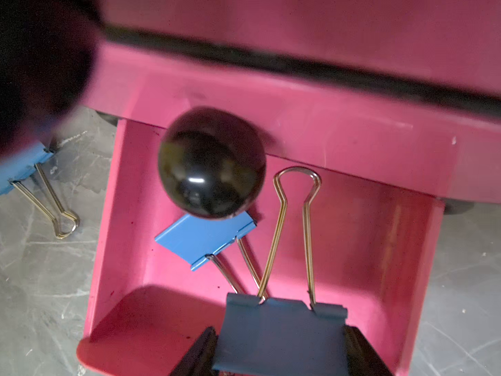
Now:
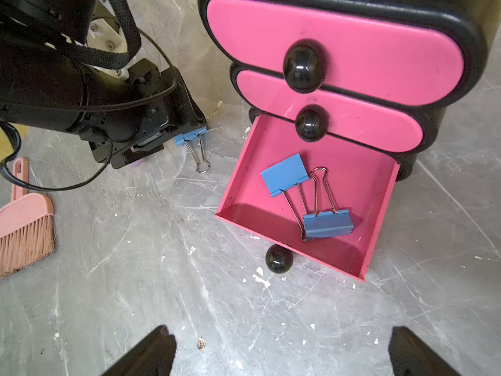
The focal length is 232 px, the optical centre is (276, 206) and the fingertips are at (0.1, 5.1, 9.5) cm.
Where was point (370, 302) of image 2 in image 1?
out of view
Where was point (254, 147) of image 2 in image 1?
[138, 178]
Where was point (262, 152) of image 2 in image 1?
[156, 191]
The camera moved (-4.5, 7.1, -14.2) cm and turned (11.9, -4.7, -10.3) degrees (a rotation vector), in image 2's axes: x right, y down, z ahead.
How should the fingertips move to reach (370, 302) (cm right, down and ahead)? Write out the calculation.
Match in image 1: out of view, so can't triangulate
Depth by eye ≈ 24.8 cm
Right of the camera ≈ 10.0 cm
Down from the camera ≈ 9.5 cm
Offset = (right, down, depth) − fingertips = (10.0, 9.5, 24.8) − (0.1, 5.1, 9.5) = (9.9, 4.4, 15.3) cm
If I closed now, would that point be between the fingertips? no
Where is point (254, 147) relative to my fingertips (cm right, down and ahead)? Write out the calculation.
Match in image 1: (138, 178)
Lens distortion: small
Corrected for the turn = (138, 178) rotated by (-11.9, 4.7, 10.3) degrees = (167, 205)
Disparity in x = 167 − 254 = -87 px
Pixels from centre = 167 − 276 = -109 px
Depth = (focal length × move right − pixels from centre × move ahead) ÷ disparity = (232 × (-4.5) − (-109) × (-14.2)) ÷ (-87) = (-1044 − 1547.8) ÷ (-87) = -2591.8 ÷ (-87) = 29.8 cm
Right of the camera ≈ -2.9 cm
Down from the camera ≈ -7.1 cm
Offset = (right, down, depth) − fingertips = (-2.9, -7.1, 29.8) − (0.1, 5.1, 9.5) = (-3.0, -12.2, 20.3) cm
If I closed now, would that point be between the fingertips? no
